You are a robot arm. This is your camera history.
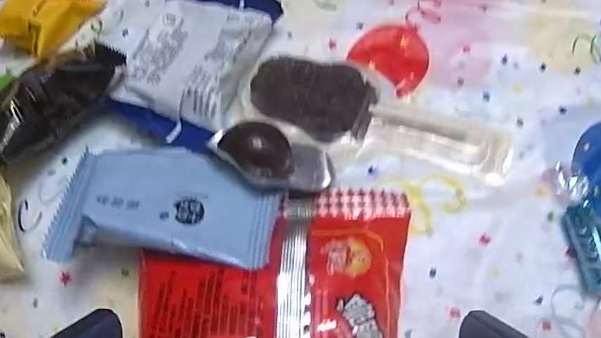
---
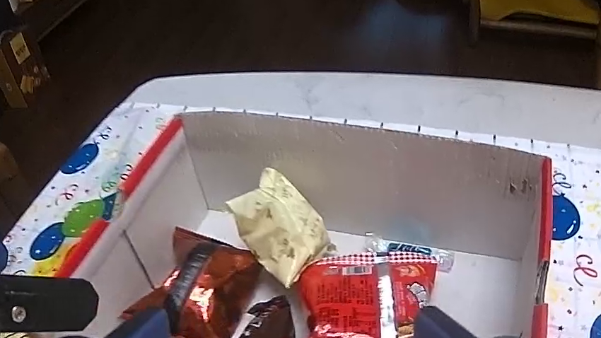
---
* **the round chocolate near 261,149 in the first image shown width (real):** 2.9 cm
